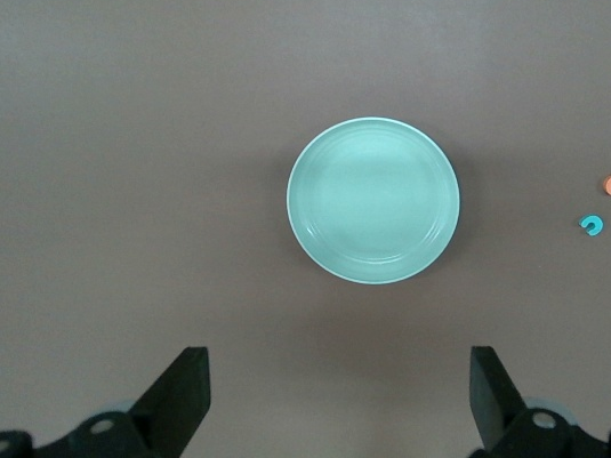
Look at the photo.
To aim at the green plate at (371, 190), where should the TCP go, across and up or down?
13mm to the right, then 29mm up

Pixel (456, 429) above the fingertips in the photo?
no

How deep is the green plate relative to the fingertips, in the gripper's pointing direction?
363mm

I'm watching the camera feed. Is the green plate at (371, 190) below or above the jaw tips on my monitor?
above

